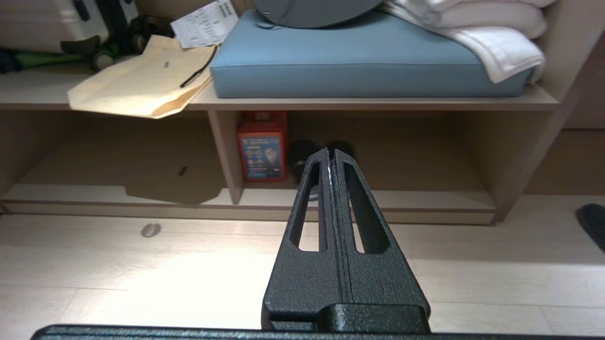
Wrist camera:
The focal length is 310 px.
The point at (554,47) sits 0.695 m from the camera.
The 3D distance between the point at (122,142) and the point at (433,197) comes to 1.151 m.
Comparing the point at (433,197) and the point at (239,99), the smaller distance from the camera belongs to the point at (239,99).
Taking depth into account, the point at (44,49) and the point at (239,99) are 0.565 m apart.
Judging by eye, the point at (122,142) is 1.196 m from the camera.
The Euclidean distance from the point at (554,47) to the point at (553,162) measures 0.626 m.
In camera coordinates, the point at (553,162) has a depth of 1.142 m.
The point at (185,218) has a depth from the camera of 1.004 m.
